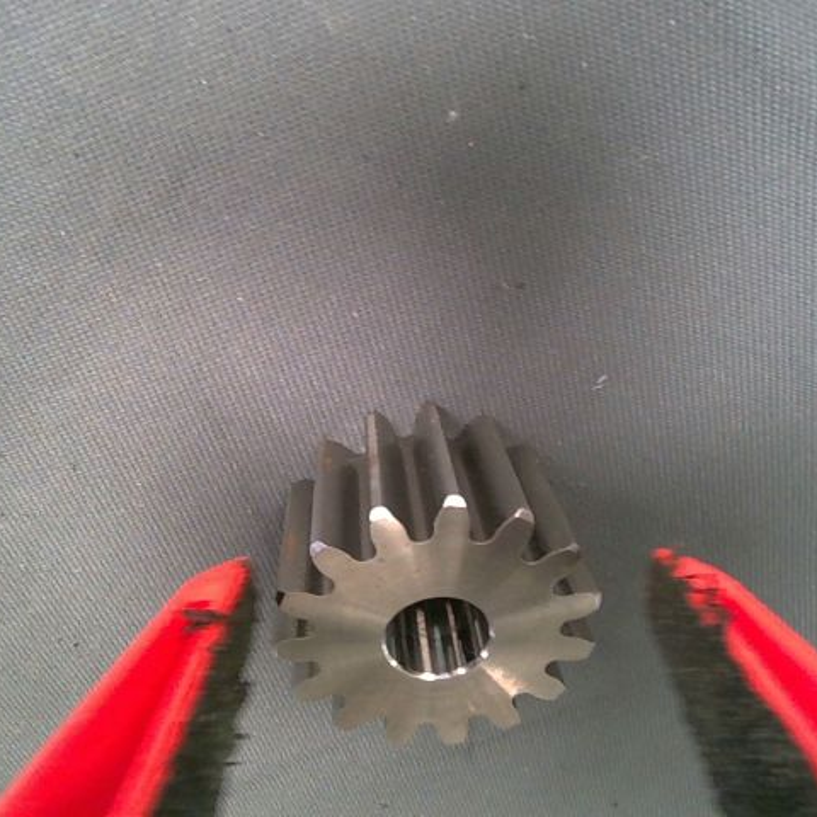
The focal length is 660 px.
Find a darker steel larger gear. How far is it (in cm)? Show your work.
Location: (436, 577)
Opposite edges: (278, 647), (565, 512)
Apparent size = √((565 - 278)² + (647 - 512)²) = 317 px
True size ≈ 4.4 cm
Depth = focal length · true size / apparent size = 660 · 4.4 / 317 = 9.2 cm
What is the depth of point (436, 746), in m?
0.148
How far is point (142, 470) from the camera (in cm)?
11.5
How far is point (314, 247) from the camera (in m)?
0.102
